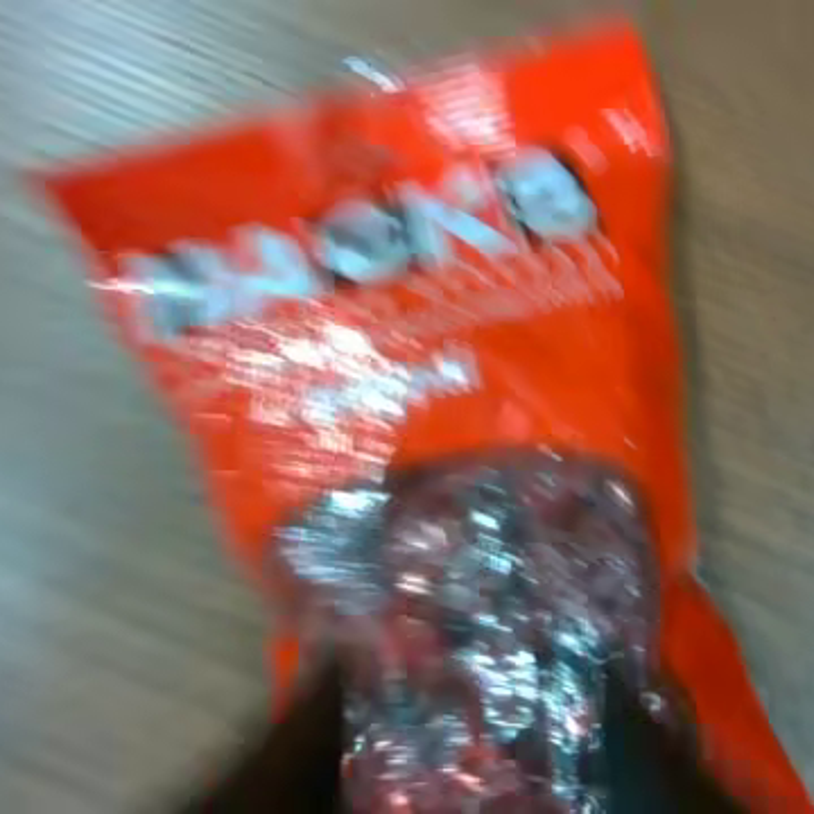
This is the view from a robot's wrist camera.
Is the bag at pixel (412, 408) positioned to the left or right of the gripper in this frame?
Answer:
Left!
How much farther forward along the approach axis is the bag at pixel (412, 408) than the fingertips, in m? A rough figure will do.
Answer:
Roughly 0.04 m ahead of the tips.
